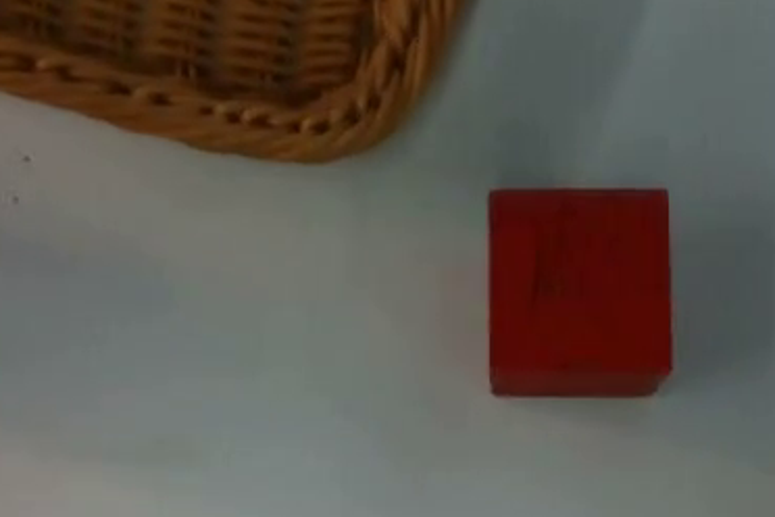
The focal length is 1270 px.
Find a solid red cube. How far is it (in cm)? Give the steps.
Position in the image: (578, 257)
Endpoints: (490, 292), (669, 292)
Size in pixels = 669 - 490 = 179 px
True size ≈ 4.7 cm
Distance from the camera = focal length · true size / size in pixels = 1270 · 4.7 / 179 = 33.3 cm
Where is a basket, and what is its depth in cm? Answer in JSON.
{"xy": [248, 11], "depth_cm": 38.8}
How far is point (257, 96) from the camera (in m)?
0.385
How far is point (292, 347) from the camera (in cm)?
38.4
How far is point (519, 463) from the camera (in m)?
0.377
